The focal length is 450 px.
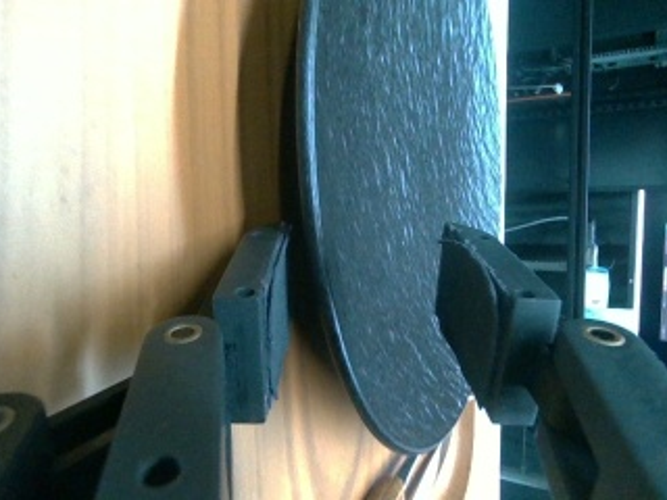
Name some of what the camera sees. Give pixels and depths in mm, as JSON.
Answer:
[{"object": "tray", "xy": [405, 180], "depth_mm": 171}]

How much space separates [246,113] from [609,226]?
6.083ft

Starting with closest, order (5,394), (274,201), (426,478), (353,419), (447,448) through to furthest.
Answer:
(5,394), (274,201), (353,419), (426,478), (447,448)

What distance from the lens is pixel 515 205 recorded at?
1673mm

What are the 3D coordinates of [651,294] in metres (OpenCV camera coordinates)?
(1.004, 0.141, 1.432)

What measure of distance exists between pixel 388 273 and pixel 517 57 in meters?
1.854

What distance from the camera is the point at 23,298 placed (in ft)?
0.211

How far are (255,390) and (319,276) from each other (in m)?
0.028

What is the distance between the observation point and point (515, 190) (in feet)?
5.469

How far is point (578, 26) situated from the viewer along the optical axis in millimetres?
1038

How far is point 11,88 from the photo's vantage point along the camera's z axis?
6.2 centimetres

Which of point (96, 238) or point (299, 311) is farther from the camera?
point (299, 311)

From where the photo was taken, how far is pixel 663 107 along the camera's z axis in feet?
5.536

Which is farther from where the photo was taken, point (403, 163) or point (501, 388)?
point (403, 163)

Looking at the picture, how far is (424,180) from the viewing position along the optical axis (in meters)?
0.189

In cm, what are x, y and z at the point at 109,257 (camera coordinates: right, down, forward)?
(-3.8, 0.1, 7.6)

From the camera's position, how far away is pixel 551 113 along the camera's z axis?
173.5cm

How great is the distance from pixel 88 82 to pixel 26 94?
0.010m
